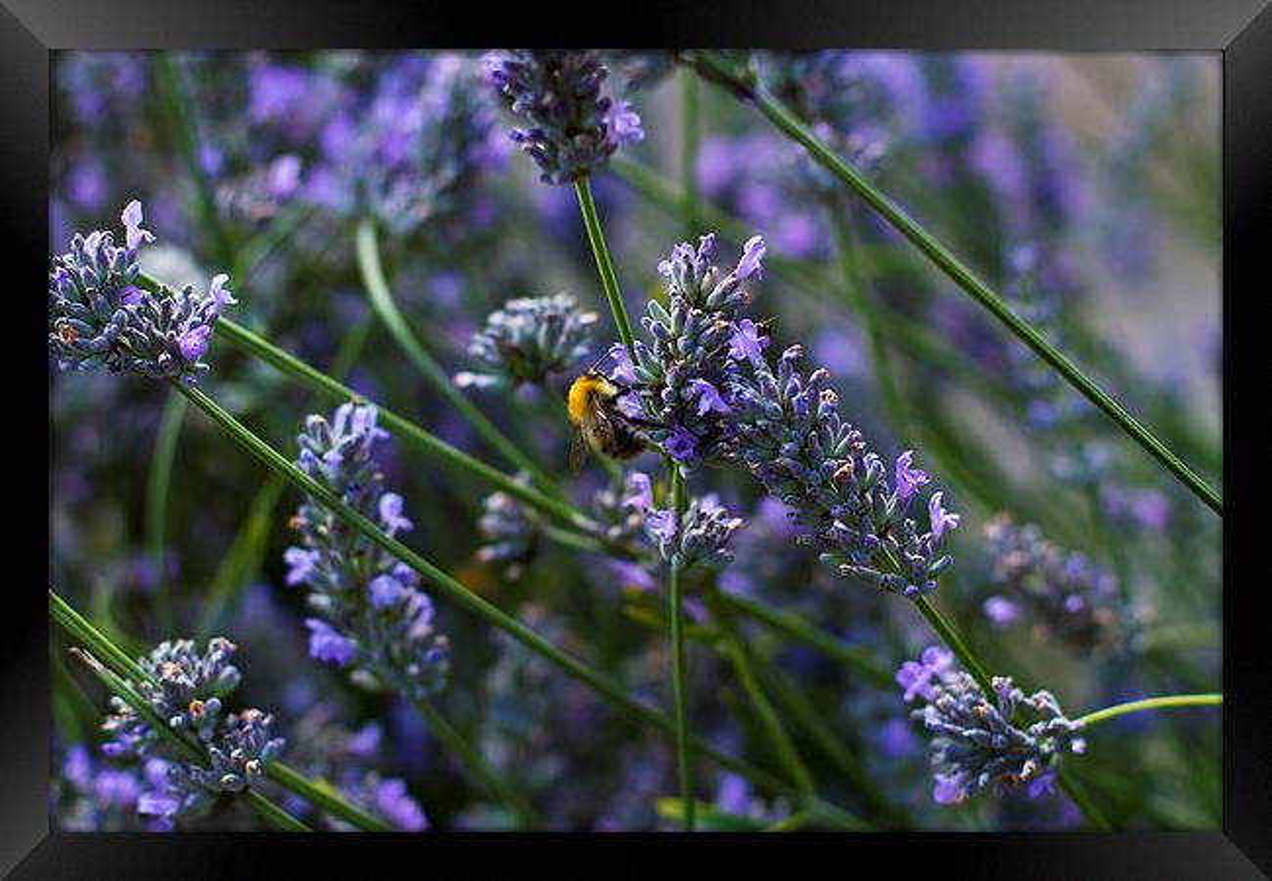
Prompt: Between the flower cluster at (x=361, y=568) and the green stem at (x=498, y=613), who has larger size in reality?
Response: The green stem

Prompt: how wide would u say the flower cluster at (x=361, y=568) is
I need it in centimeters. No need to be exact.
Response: 2 centimeters

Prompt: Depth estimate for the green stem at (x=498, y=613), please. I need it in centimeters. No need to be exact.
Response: 36 centimeters

